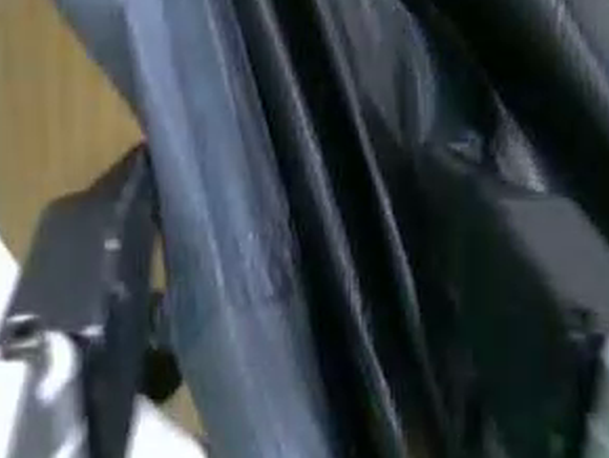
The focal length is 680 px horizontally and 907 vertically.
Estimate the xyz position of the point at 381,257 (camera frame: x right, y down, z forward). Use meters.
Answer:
(0.012, 0.003, 0.113)

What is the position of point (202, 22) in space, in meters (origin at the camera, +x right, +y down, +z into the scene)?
(-0.017, -0.026, 0.112)

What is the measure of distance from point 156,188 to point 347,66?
36 mm

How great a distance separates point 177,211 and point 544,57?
0.222 feet

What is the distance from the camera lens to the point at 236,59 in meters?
0.113

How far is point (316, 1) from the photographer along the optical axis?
11.7 centimetres

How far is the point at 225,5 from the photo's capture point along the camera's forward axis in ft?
0.377

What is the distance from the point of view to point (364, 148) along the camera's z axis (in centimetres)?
11.4

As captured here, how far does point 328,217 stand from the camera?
11.1 centimetres

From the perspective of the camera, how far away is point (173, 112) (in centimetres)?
10.7

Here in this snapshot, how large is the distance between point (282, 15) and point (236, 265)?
0.114 ft

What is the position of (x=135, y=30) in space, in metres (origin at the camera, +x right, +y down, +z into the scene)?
(-0.028, -0.024, 0.108)

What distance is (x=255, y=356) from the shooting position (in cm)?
10.6

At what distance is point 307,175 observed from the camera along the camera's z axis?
111 mm

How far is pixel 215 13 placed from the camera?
0.114 meters
